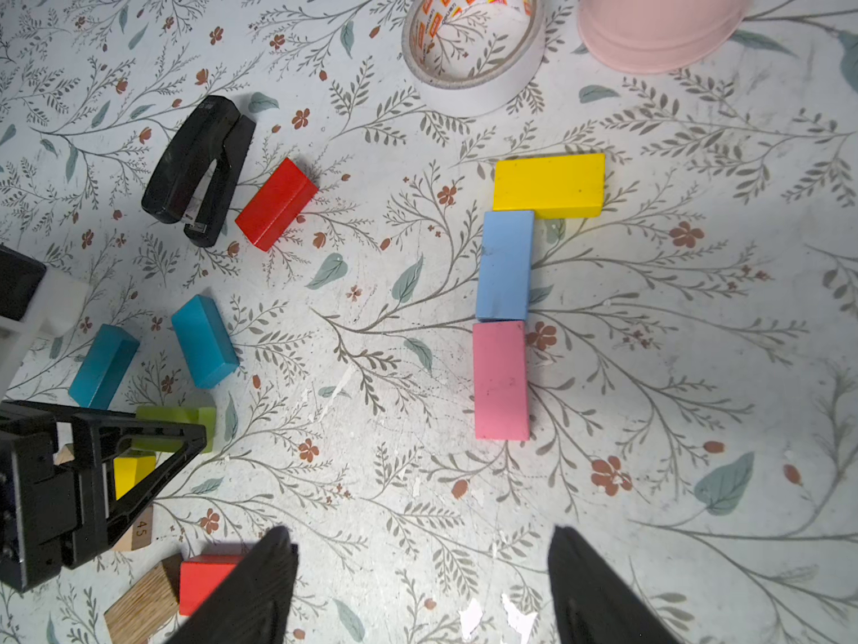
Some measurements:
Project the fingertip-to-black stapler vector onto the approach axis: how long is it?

23.4 cm.

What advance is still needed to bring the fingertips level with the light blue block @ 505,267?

14.7 cm.

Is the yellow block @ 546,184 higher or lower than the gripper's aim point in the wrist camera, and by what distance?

Up 6.1 cm.

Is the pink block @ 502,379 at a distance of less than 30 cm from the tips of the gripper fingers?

Yes.

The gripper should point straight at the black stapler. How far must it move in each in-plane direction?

Left 16.9 cm, then up 6.5 cm.

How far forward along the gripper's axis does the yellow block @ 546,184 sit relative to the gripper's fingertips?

16.8 cm.

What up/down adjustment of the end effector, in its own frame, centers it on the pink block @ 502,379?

Down 2.6 cm.

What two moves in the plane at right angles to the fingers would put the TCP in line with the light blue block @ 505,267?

Right 4.4 cm, then up 2.2 cm.

